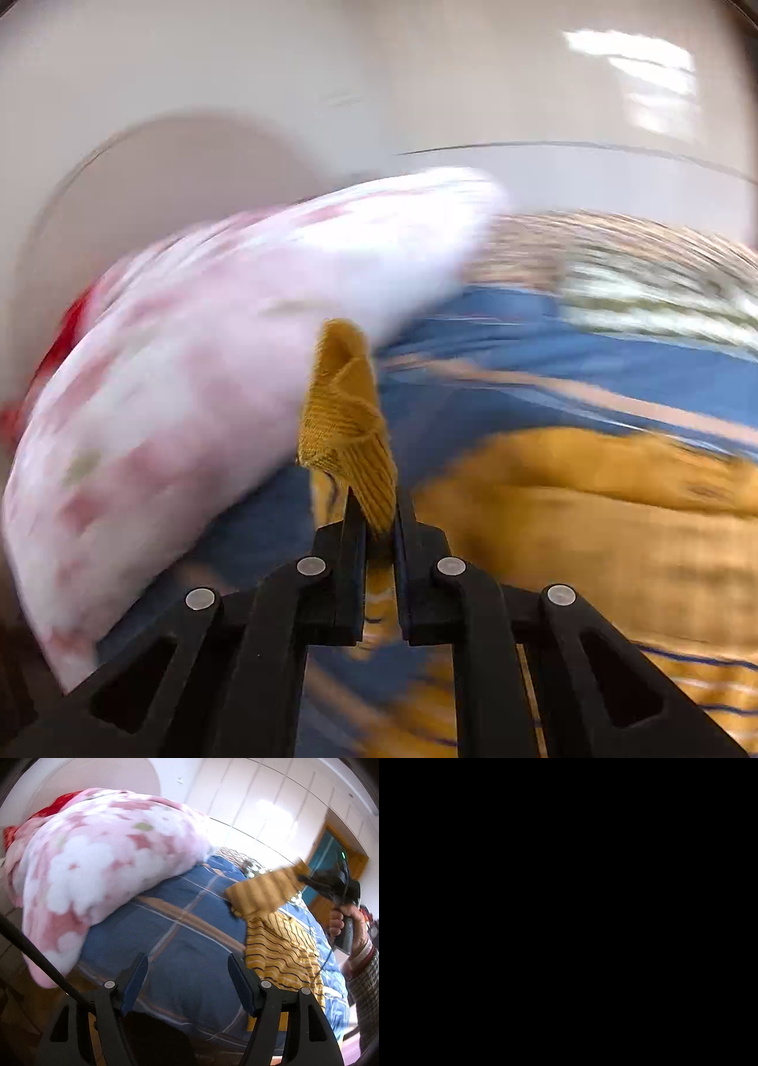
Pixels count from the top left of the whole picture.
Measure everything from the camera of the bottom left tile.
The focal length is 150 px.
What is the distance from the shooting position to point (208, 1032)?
0.201 meters

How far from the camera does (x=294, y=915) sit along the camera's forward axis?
2.096ft

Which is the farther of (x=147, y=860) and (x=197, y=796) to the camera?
(x=197, y=796)

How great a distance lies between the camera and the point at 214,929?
34.5cm

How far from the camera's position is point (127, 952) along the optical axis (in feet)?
0.712

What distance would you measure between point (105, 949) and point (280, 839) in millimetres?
2512

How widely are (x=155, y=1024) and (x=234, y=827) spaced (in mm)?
2419

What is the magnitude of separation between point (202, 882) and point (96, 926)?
1.273 ft

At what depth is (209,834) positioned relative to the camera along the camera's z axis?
17.89 inches

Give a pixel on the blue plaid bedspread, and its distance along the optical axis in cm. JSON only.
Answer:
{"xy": [189, 938], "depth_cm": 29.2}

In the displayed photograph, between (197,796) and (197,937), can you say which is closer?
(197,937)

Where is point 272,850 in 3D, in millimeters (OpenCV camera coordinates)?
(1324, -1052, 1855)

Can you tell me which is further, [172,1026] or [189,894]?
[189,894]

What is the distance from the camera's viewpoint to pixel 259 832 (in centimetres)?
177.9

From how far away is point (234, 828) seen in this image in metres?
1.883

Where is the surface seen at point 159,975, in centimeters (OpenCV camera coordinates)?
(-4.6, 9.0, 21.1)

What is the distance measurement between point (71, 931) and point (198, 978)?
217mm

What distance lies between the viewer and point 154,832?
0.874ft
